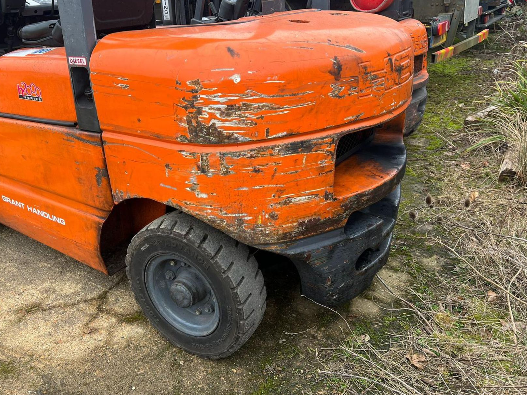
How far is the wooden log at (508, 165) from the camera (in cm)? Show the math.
Edges: (510, 148), (505, 180)
Actual span ≈ 26.5 cm
Span in the image = √((510 - 505)² + (180 - 148)²) = 32 px
Focal length ≈ 480 px
Depth = focal length · actual span / span in the image = 480 · 26.5 / 32 = 397.5 cm
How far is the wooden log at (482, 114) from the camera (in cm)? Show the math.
Edges: (463, 123), (497, 107)
Actual span ≈ 40.9 cm
Span in the image = √((497 - 463)² + (123 - 107)²) = 38 px
Depth = focal length · actual span / span in the image = 480 · 40.9 / 38 = 516.6 cm
